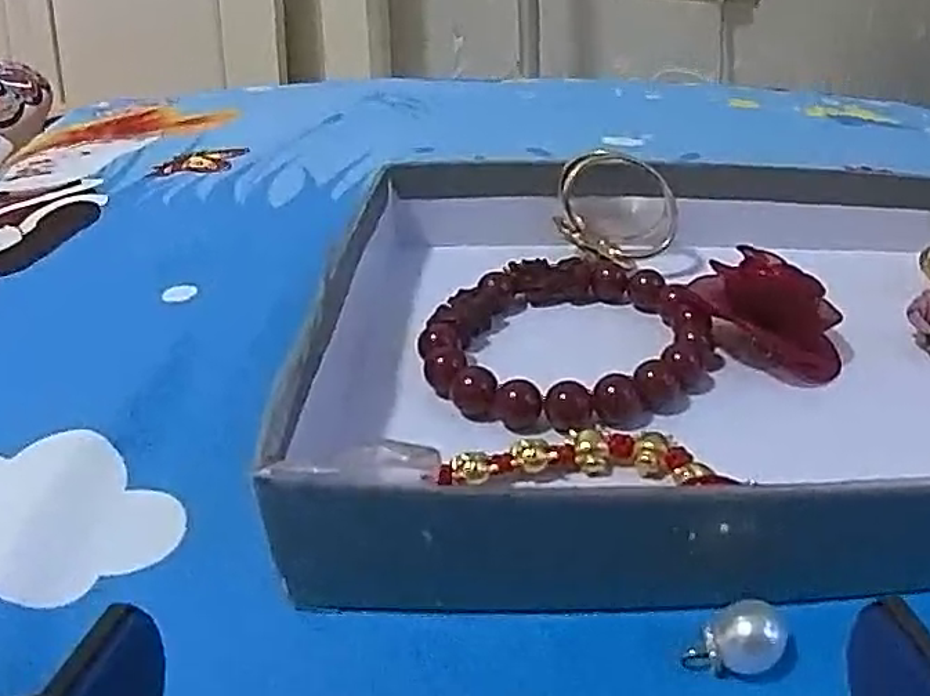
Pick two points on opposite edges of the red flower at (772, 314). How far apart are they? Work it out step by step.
Real span ≈ 4.4 cm
Endpoints: (702, 276), (840, 352)
Span in pixels = sqrt((840 - 702)^2 + (352 - 276)^2) = 158 px
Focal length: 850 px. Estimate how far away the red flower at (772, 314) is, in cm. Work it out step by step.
Distance from the camera = focal length * real span / span in pixels = 850 * 4.4 / 158 = 23.7 cm
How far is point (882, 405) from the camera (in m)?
0.212
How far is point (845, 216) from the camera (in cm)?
28.6
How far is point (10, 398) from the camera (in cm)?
22.3
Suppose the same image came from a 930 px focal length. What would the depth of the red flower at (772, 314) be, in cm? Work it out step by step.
Distance from the camera = focal length * real span / span in pixels = 930 * 4.4 / 158 = 25.9 cm
